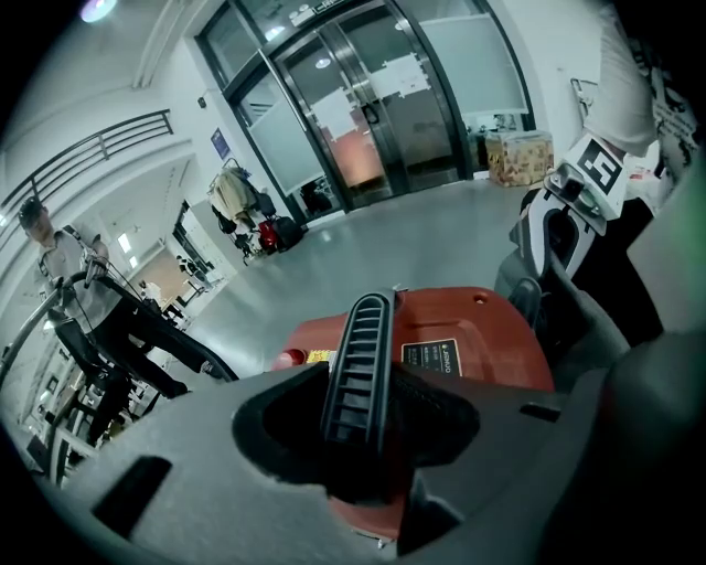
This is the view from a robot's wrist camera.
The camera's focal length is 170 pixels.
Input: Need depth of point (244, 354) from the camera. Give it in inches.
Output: Depth: 35.9 in.
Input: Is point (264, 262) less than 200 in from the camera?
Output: yes
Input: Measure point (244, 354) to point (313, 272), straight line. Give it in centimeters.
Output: 81.6 cm
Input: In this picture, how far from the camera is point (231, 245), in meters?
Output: About 3.044 m.
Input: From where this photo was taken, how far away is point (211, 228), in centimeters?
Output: It's 272.3 cm away.
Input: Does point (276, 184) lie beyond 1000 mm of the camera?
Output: yes
